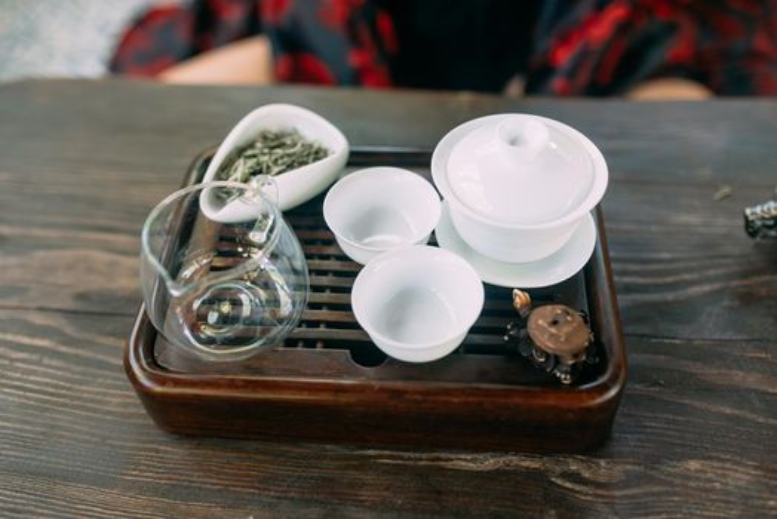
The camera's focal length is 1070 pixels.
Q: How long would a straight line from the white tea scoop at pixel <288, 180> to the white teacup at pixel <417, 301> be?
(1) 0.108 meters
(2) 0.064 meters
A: 1
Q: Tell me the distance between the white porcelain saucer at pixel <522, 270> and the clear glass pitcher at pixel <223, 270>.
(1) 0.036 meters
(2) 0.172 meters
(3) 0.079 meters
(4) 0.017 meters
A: 2
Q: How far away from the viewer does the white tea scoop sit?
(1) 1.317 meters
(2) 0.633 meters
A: 2
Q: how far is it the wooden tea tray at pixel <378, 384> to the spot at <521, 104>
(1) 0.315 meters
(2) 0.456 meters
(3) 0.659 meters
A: 1
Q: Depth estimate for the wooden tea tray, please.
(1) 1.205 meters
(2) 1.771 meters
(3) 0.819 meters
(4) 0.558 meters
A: 4
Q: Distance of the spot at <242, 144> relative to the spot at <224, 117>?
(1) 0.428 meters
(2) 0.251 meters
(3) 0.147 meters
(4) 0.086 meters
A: 3
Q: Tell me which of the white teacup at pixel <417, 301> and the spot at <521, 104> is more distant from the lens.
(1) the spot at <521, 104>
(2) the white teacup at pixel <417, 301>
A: 1
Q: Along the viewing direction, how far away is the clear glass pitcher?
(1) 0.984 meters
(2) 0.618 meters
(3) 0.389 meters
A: 2
